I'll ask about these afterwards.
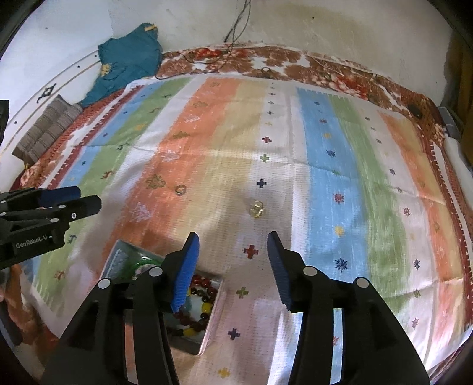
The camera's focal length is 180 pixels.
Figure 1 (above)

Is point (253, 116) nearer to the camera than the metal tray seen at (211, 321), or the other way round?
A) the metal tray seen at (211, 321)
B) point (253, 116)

A

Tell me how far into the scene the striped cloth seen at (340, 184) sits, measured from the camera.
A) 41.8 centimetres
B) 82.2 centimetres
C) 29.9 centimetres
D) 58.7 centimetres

C

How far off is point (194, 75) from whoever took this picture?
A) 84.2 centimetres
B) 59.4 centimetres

B

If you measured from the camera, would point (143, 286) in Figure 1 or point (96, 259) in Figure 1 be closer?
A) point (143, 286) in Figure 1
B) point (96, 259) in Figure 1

A

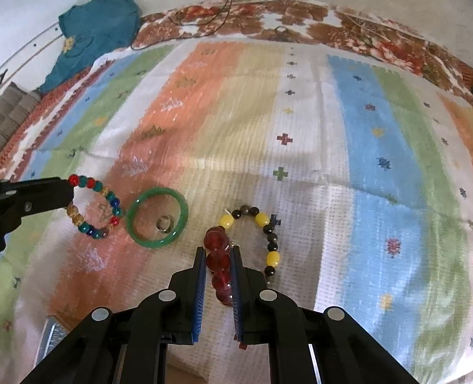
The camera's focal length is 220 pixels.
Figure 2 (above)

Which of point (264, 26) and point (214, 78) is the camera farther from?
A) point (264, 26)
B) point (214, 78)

A

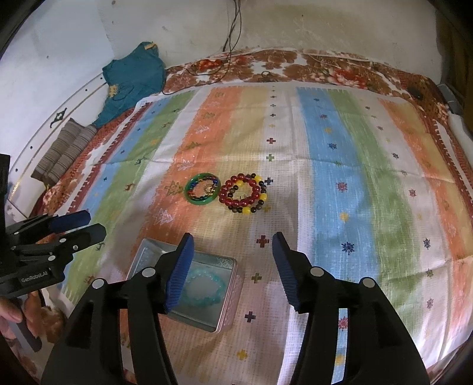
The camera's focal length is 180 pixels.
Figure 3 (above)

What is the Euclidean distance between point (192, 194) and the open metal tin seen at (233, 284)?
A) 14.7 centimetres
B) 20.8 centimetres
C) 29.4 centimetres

B

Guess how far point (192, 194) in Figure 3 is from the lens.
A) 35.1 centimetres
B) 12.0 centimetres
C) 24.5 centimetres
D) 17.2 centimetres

A

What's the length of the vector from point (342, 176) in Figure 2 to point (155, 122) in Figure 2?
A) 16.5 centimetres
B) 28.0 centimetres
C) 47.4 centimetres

B

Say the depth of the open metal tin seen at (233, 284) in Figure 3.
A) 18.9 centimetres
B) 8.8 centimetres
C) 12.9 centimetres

A

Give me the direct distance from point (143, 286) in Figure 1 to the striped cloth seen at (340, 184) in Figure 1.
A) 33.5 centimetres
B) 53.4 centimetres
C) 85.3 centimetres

A

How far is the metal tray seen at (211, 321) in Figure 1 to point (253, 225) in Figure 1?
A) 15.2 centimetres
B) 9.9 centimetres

A

